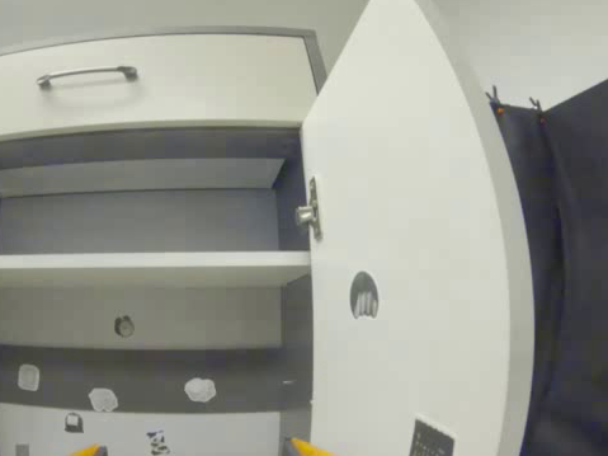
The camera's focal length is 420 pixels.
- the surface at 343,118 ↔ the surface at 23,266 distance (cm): 28.5
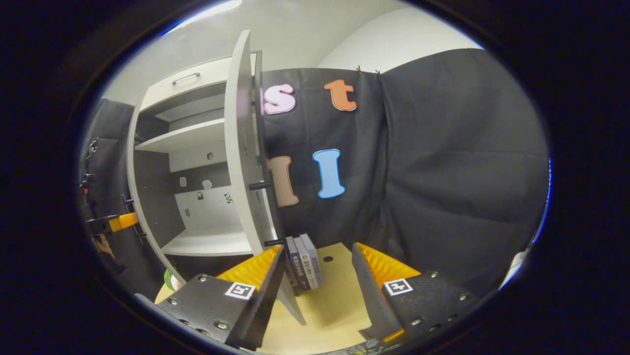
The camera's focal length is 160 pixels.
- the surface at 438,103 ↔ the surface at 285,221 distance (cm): 109.4
